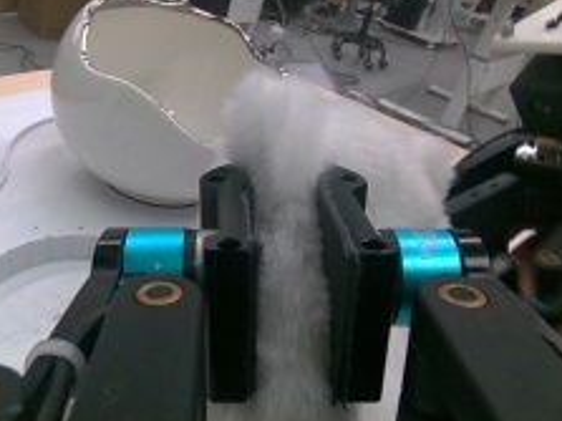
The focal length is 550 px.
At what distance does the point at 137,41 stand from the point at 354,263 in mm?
275

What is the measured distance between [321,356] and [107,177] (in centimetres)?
23.1

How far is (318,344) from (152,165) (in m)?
0.203

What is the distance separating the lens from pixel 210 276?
0.085 meters

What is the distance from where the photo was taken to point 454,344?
6.7cm

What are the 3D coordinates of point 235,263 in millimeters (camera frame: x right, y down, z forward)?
(-7, 8, 85)

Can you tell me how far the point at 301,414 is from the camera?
91mm

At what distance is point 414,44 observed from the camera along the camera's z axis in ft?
13.553

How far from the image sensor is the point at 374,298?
8.6 centimetres

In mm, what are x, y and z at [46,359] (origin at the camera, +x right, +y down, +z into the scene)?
(-29, 18, 65)

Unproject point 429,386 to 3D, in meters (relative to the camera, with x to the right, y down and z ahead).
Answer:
(0.020, 0.024, 0.076)

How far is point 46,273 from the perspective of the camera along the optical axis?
0.261 m

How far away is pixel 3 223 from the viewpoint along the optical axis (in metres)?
0.263

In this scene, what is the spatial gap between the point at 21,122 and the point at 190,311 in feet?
1.211

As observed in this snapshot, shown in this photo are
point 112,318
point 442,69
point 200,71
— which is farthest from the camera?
point 442,69

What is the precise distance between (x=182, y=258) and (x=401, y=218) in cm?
9.1

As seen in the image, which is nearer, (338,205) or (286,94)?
(338,205)

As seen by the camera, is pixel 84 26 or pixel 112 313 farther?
pixel 84 26

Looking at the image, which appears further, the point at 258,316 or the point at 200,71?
the point at 200,71

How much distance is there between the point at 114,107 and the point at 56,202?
7.0 cm

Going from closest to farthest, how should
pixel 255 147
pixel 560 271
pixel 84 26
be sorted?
pixel 255 147
pixel 560 271
pixel 84 26

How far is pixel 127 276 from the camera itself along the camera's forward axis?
0.088m

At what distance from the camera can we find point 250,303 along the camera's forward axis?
0.087 m
